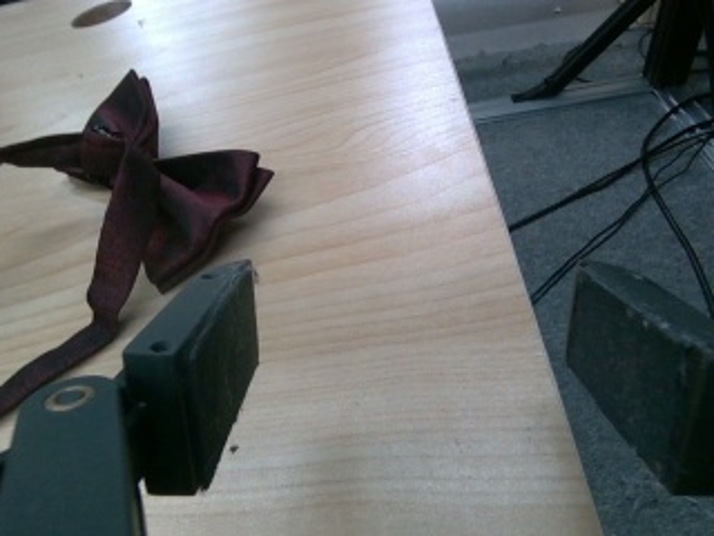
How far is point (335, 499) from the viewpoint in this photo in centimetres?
11.3

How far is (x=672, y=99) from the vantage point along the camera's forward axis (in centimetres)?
116.2

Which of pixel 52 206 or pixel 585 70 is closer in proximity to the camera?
pixel 52 206

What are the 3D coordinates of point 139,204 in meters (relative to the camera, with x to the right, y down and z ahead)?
(-0.070, -0.021, 0.159)

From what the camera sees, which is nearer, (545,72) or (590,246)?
(590,246)

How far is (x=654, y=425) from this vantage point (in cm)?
7.2

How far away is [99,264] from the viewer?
15.5cm

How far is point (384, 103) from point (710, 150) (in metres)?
1.118

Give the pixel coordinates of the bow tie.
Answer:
(163, 195)

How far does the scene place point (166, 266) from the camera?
167mm

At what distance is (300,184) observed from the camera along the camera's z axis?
193mm

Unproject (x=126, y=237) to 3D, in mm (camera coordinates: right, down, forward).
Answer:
(-73, -10, 157)

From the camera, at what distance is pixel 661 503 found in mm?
649

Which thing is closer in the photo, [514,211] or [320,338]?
[320,338]

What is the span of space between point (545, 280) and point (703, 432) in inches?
35.92

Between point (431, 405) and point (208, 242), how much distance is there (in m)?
0.095

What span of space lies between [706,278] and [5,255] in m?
1.001

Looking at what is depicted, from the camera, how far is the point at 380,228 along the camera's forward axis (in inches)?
6.59
